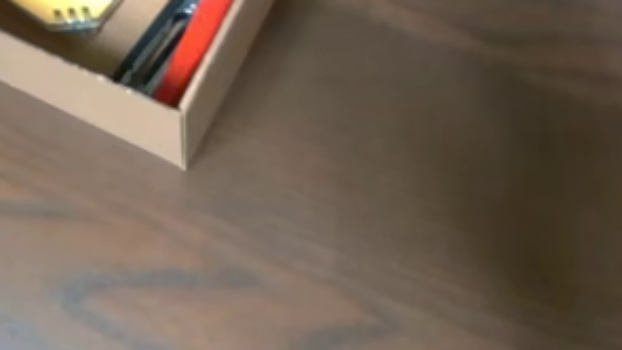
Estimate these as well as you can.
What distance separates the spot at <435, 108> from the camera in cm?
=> 44.3 centimetres
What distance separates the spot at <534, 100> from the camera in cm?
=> 45.6 centimetres
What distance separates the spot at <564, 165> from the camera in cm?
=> 44.8 centimetres
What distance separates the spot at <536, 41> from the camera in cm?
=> 46.7 centimetres
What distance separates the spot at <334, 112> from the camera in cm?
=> 43.1 centimetres
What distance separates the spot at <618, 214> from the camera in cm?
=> 44.6 centimetres
